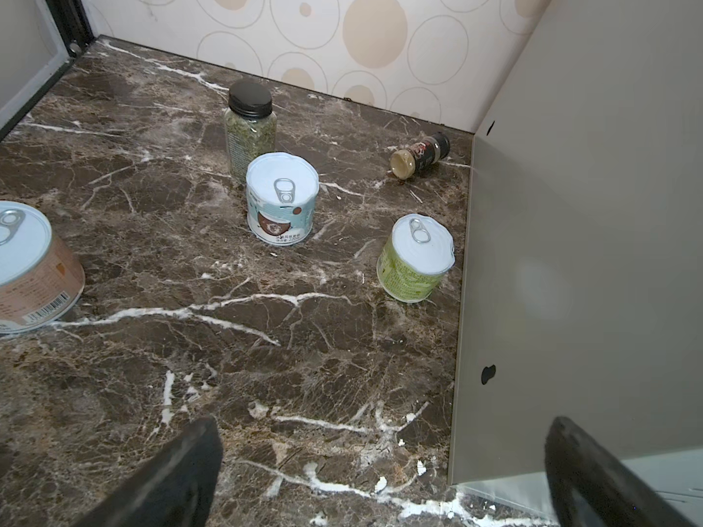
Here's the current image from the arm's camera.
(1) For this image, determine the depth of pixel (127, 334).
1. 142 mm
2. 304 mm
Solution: 2
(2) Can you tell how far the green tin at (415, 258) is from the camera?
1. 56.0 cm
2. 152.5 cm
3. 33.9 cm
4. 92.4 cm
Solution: 3
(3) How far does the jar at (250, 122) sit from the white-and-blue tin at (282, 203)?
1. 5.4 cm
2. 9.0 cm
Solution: 2
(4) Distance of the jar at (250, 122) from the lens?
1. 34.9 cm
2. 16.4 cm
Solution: 1
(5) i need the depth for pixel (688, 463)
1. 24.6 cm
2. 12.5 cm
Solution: 2
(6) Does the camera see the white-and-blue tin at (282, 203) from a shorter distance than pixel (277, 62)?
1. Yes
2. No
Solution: 1
